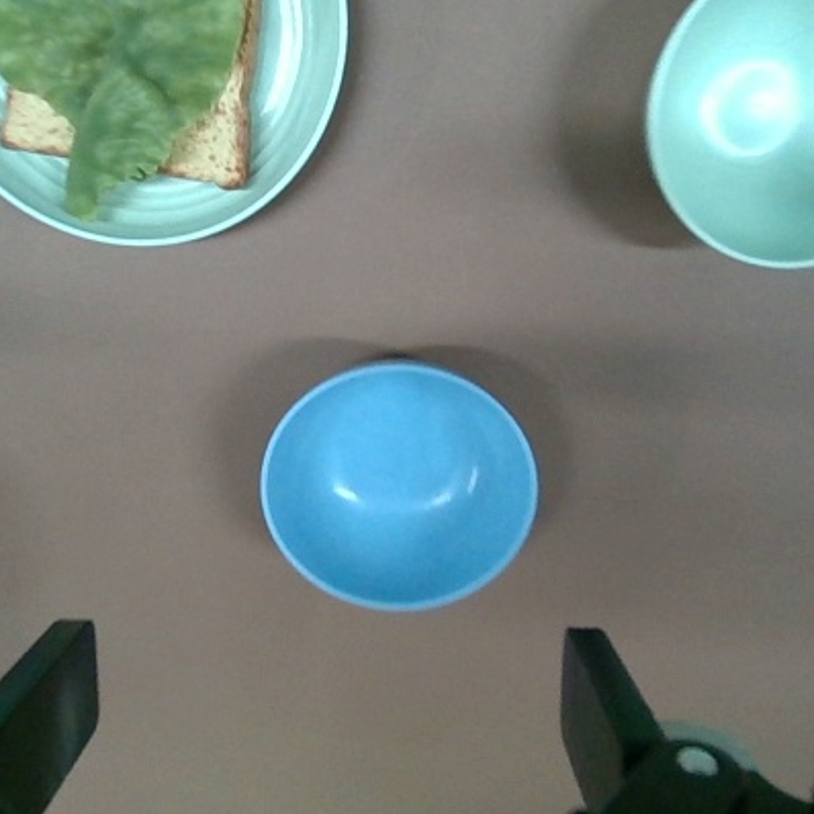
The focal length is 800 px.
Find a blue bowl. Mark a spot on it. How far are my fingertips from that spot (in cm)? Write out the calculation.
Where the fingertips would meet: pixel (331, 670), depth ≈ 16.4 cm
Blue bowl: pixel (399, 473), depth ≈ 44.2 cm
Ahead = object depth - fingertip depth = 44.2 - 16.4 = 27.8 cm
Right of the fingertips ≈ 2.1 cm
Down from the fingertips ≈ -0.5 cm
Total distance = sqrt(ahead^2 + right^2 + down^2) = sqrt(27.8^2 + 2.1^2 + (-0.5)^2) = 27.9 cm
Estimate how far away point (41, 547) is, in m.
0.466
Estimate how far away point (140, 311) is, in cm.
41.9
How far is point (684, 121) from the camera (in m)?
0.365
